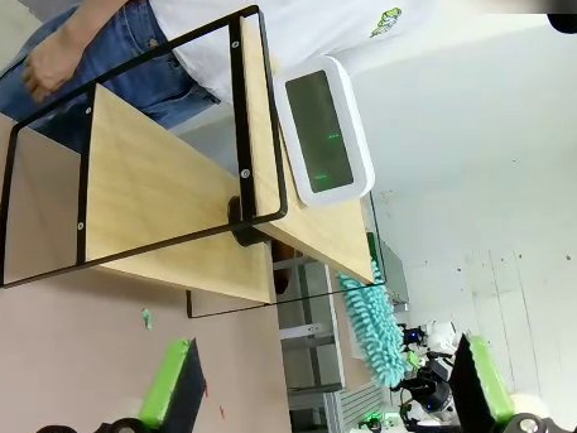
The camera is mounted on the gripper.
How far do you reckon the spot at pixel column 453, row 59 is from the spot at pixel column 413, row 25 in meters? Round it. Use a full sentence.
The spot at pixel column 453, row 59 and the spot at pixel column 413, row 25 are 1.5 metres apart.

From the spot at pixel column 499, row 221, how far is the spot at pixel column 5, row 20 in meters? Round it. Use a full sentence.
The vector from the spot at pixel column 499, row 221 to the spot at pixel column 5, row 20 has a length of 3.5 metres.

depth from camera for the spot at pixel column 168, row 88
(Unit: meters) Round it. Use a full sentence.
The camera is separated from the spot at pixel column 168, row 88 by 0.7 metres.

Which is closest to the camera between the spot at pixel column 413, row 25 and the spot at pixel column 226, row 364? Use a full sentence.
Comparing the spot at pixel column 413, row 25 and the spot at pixel column 226, row 364, the smaller distance from the camera belongs to the spot at pixel column 413, row 25.

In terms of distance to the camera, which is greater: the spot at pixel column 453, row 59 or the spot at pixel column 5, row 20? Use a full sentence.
Comparing how far the spot at pixel column 453, row 59 and the spot at pixel column 5, row 20 are from the camera, the farther is the spot at pixel column 453, row 59.

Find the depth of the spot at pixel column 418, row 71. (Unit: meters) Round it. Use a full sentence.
From the lens, the spot at pixel column 418, row 71 is about 2.2 metres away.

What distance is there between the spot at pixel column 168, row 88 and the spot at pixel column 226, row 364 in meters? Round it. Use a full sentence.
The real-world distance between the spot at pixel column 168, row 88 and the spot at pixel column 226, row 364 is approximately 0.5 metres.

